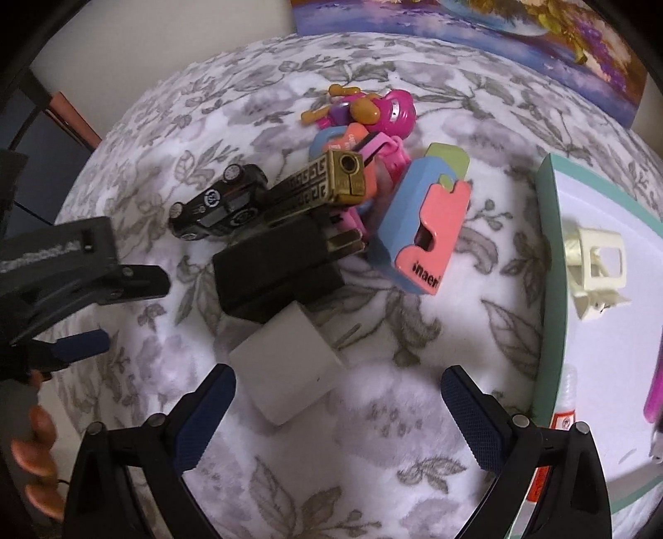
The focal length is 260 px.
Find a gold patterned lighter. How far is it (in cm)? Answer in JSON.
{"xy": [319, 182], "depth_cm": 8.7}
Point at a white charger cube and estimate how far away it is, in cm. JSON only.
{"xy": [289, 365], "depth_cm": 10.1}
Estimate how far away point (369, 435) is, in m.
0.111
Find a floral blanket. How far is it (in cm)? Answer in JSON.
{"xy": [397, 476], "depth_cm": 10.2}
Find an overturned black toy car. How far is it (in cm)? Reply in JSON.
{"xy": [219, 203], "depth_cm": 13.3}
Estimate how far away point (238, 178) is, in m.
0.129
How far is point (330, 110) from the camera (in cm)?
14.7
